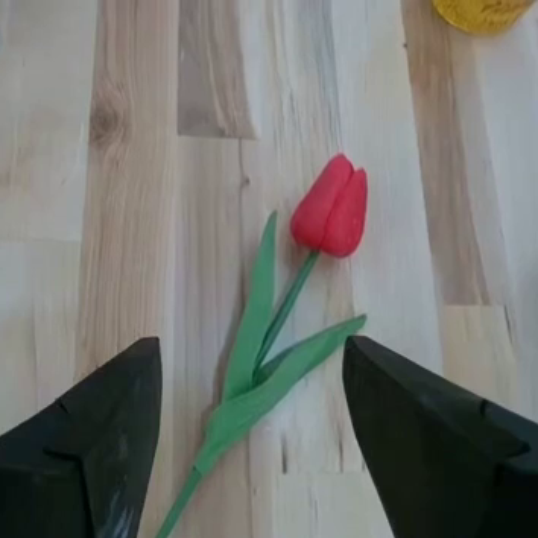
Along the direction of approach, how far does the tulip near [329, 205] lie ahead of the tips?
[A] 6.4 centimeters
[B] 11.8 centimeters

B

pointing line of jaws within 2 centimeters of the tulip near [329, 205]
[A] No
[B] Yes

A

